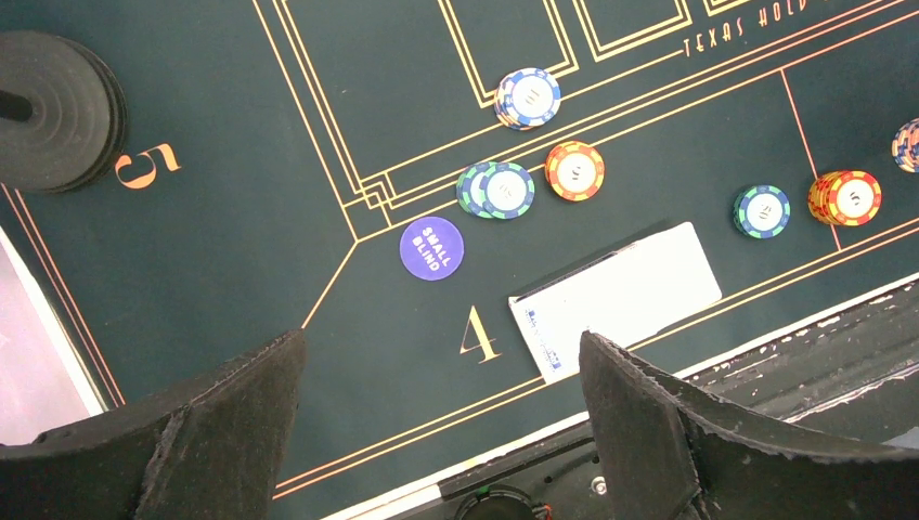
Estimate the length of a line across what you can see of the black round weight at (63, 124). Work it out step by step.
Real size ≈ 10.1 cm
Opposite edges: (63, 38), (63, 190)
Size in the image = 190 - 38 = 152 px
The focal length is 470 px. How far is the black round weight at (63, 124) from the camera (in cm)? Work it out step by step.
Distance from the camera = focal length * real size / size in the image = 470 * 10.1 / 152 = 31.2 cm
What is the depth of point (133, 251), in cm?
34.1
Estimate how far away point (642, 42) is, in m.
0.343
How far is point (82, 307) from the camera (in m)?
0.343
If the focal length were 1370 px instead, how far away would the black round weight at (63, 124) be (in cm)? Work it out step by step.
Distance from the camera = focal length * real size / size in the image = 1370 * 10.1 / 152 = 91.0 cm
